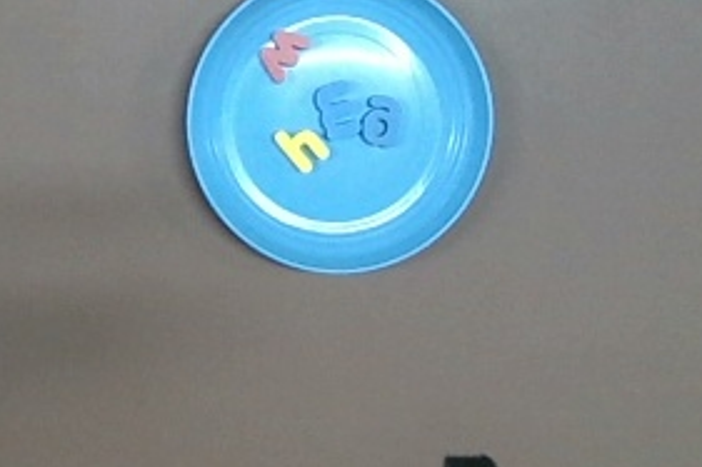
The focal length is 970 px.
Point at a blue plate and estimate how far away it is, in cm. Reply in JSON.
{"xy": [338, 103], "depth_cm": 64.2}
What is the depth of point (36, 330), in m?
0.653
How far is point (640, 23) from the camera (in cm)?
64.5
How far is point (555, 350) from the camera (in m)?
0.657
